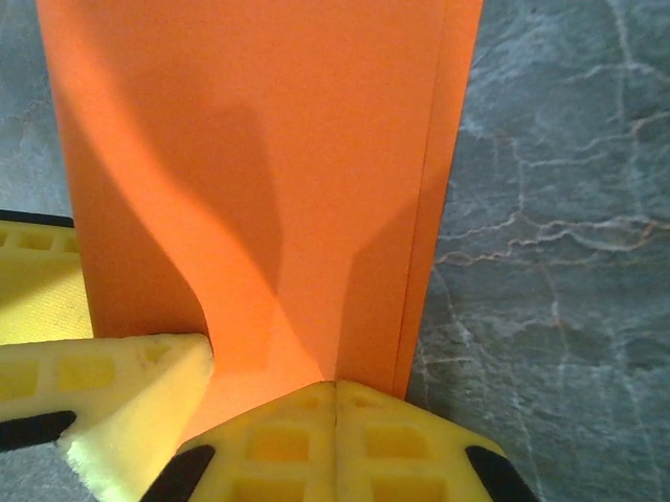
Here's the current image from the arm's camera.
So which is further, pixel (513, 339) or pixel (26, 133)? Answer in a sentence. Pixel (26, 133) is further away.
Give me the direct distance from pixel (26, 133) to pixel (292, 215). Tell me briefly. ~6.3in
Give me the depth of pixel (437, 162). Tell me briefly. Depth: 2.6in.
